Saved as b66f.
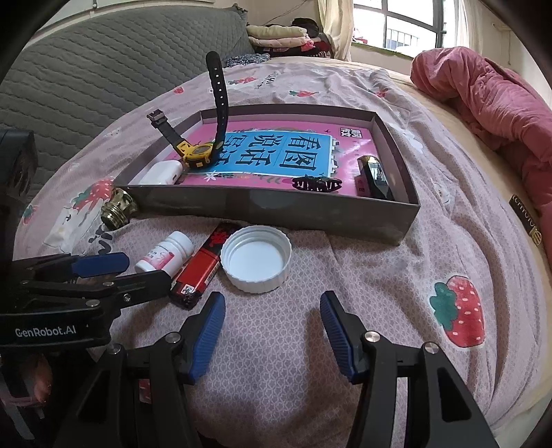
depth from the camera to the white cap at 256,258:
0.154 meters
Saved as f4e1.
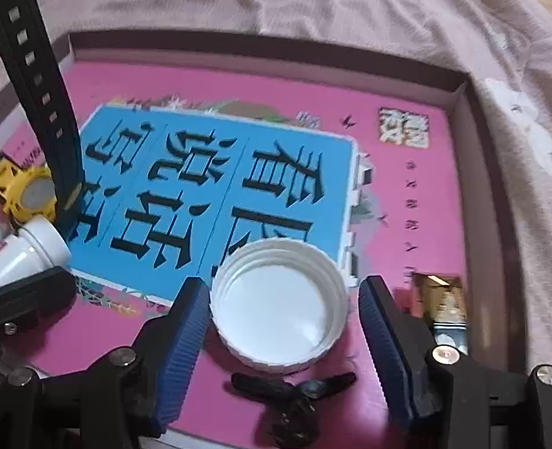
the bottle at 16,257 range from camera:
0.118 meters
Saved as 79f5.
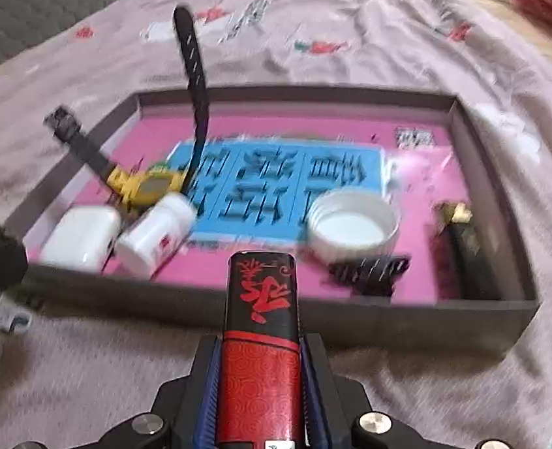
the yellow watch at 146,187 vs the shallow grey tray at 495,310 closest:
The shallow grey tray
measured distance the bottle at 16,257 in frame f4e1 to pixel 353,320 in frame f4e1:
0.137 meters
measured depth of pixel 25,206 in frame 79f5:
0.237 meters
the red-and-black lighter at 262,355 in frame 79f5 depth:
0.105 meters
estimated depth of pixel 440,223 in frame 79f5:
0.215 meters
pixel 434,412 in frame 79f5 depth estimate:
0.157 meters
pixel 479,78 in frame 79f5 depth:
0.422 meters
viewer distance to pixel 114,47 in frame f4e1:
0.232 meters
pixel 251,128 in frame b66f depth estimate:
0.292 meters
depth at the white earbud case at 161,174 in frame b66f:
0.195 meters
